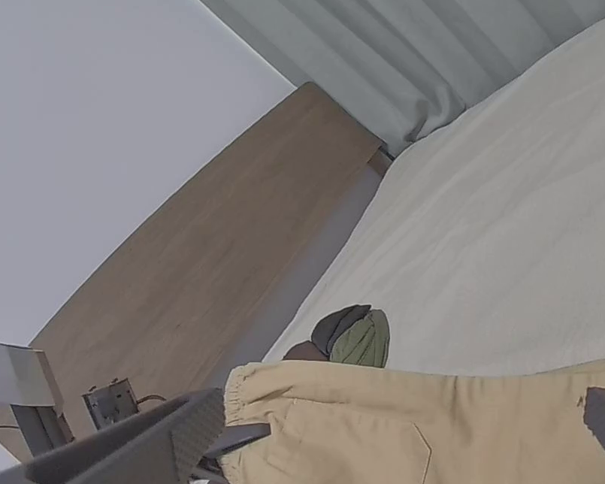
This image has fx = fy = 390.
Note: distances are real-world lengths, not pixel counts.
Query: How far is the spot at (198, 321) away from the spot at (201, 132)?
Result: 62.5cm
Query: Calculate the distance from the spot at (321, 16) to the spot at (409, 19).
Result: 31.9cm
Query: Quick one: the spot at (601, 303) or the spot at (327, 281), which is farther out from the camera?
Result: the spot at (327, 281)
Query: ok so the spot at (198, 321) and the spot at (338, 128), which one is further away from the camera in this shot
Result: the spot at (338, 128)
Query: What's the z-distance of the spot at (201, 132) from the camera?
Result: 130.7cm
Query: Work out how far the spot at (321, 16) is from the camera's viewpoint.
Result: 122.8cm
